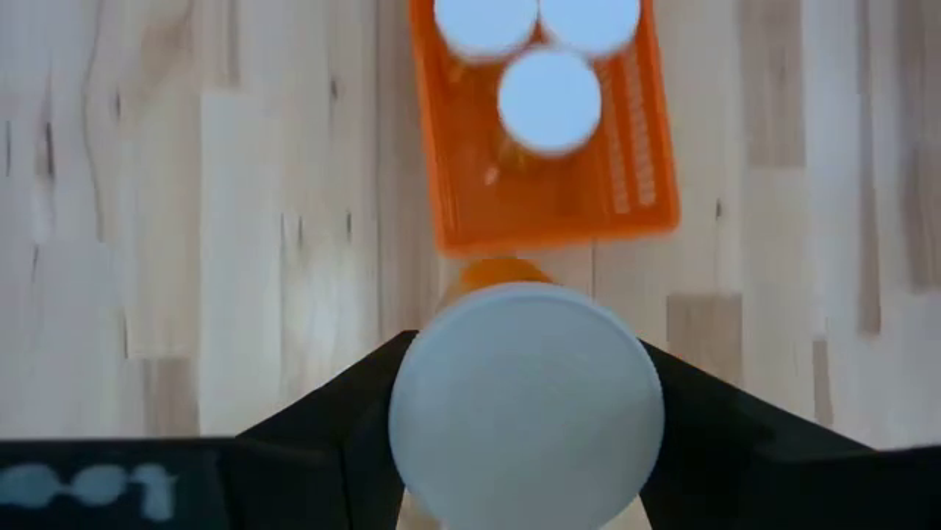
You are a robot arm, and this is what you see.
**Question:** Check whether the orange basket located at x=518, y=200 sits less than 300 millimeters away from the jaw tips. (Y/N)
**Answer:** Y

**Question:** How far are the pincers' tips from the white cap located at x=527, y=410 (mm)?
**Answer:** 34

